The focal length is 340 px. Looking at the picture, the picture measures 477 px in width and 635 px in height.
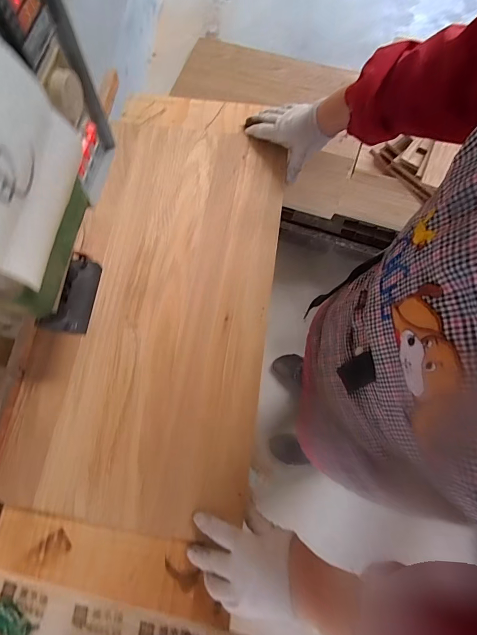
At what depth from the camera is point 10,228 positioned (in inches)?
8.18

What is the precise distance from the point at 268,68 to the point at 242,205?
842mm

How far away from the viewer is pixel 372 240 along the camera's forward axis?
130.2 cm

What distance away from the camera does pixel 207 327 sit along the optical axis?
50.6cm

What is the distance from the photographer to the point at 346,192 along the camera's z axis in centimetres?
119.2

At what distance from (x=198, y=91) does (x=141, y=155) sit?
67.9 cm

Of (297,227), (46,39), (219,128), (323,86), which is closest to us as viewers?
(46,39)

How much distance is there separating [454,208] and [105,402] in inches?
17.44

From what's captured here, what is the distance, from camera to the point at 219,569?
38.6cm

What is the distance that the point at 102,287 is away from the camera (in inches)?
20.06

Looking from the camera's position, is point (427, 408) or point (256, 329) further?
point (256, 329)

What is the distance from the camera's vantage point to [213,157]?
1.921ft

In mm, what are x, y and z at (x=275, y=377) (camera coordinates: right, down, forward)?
(131, 219, 1270)

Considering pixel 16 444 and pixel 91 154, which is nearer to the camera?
pixel 91 154

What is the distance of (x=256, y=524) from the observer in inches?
16.39

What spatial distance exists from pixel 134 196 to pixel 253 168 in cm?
20.8

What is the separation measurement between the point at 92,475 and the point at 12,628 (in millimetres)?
169

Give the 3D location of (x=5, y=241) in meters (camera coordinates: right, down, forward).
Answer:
(-0.148, -0.049, 0.205)

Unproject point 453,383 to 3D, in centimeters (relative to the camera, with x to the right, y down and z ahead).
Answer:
(14.1, 4.4, 23.9)

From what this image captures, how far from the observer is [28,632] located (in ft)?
1.230

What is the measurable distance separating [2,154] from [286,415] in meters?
1.193

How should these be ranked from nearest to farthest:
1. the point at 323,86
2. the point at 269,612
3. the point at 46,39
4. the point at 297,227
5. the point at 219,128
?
1. the point at 46,39
2. the point at 269,612
3. the point at 219,128
4. the point at 323,86
5. the point at 297,227
